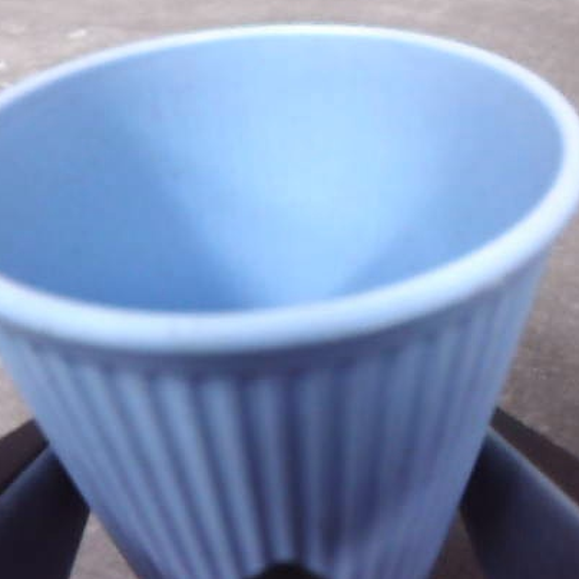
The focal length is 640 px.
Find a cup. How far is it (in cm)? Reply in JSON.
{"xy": [244, 254], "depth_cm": 12.6}
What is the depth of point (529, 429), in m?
0.12
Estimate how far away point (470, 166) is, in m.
0.10
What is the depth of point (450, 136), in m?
0.10
